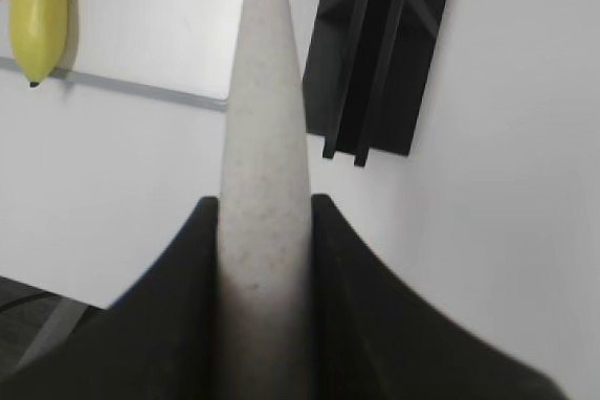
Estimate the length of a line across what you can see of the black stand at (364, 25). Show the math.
Physical span ≈ 7.5 cm
Edges: (317, 16), (435, 40)
Apparent span = √((435 − 317)² + (40 − 16)²) = 120 px
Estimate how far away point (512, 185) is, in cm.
32.6
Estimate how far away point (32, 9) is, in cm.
33.3
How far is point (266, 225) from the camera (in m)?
0.095
